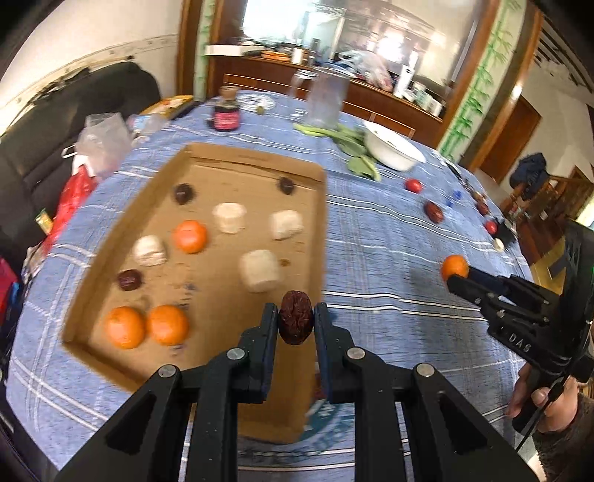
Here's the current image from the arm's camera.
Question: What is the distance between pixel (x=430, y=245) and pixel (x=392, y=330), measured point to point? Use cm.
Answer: 17.2 cm.

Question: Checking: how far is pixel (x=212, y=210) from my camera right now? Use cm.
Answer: 25.3 cm.

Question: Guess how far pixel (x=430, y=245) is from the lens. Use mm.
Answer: 308 mm.

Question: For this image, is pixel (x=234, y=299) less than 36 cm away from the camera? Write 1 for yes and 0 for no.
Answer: 1

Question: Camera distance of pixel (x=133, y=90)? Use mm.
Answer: 705 mm.

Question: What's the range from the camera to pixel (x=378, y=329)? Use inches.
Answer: 8.2 in.

